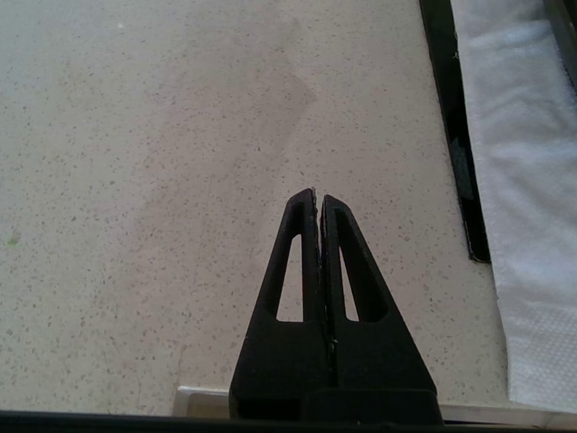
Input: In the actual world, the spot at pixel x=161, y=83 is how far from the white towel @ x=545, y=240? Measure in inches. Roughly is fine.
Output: 14 inches.
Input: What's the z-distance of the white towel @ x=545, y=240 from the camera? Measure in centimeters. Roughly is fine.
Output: 29 centimeters.
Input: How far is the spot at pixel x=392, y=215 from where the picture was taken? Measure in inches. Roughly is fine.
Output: 12 inches.
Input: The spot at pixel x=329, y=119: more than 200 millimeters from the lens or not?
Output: Yes.
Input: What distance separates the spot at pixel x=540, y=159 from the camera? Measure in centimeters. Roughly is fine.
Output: 32 centimeters.
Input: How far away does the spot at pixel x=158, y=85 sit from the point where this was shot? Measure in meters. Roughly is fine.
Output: 0.37 meters.
